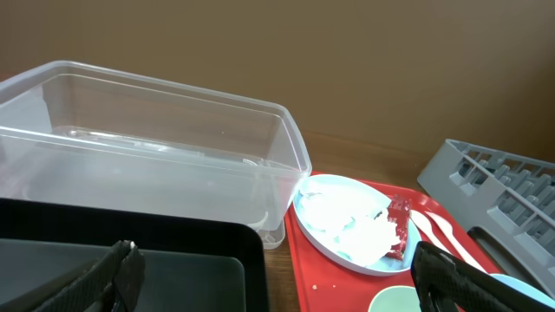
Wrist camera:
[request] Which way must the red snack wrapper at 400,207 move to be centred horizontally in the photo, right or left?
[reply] left
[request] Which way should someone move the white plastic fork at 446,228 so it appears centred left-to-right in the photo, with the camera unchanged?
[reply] left
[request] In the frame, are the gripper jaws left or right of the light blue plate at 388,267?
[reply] left
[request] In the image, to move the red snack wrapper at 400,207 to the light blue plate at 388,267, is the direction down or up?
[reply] down
